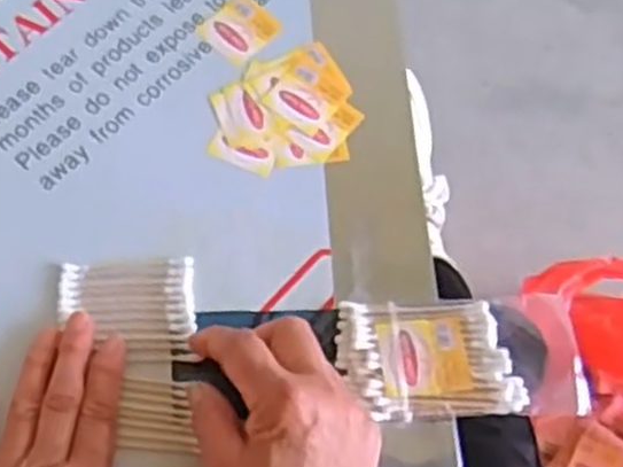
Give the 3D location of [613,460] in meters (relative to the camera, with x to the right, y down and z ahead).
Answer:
(0.276, 0.210, 0.863)

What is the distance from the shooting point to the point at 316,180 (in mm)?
517

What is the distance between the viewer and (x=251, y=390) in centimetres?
41.0

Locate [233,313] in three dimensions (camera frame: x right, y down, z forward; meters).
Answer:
(-0.043, 0.044, 0.478)

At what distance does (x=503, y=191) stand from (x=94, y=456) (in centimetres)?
73.7

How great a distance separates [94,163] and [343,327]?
17.4 cm

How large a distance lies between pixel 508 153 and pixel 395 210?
0.604 meters

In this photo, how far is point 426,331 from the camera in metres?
0.470

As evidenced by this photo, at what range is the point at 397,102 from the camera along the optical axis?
1.791 feet

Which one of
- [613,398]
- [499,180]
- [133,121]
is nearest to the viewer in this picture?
[133,121]

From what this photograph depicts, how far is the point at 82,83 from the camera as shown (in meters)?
0.525

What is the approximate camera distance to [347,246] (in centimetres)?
49.9

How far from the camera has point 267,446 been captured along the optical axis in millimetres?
393

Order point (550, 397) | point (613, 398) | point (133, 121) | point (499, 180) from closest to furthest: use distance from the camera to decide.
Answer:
point (550, 397) < point (133, 121) < point (613, 398) < point (499, 180)

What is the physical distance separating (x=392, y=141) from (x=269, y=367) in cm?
18.5

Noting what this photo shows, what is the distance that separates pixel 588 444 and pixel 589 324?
11.2 cm

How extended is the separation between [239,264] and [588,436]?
508 mm

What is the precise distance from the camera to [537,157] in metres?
1.078

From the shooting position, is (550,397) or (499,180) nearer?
(550,397)

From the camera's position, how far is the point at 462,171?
1077 mm

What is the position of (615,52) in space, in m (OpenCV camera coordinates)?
(0.373, -0.226, 1.132)

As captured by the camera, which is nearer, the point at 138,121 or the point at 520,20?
the point at 138,121

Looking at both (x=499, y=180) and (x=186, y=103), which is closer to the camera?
(x=186, y=103)
